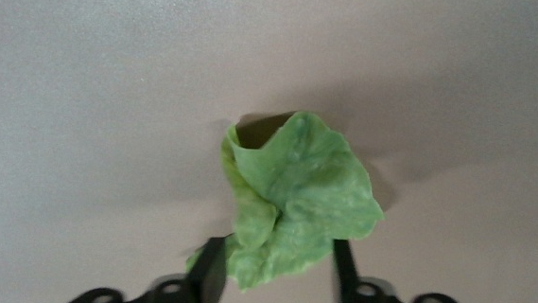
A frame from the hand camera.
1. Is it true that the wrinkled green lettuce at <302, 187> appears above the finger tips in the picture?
yes
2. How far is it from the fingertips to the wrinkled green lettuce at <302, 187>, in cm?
4.3
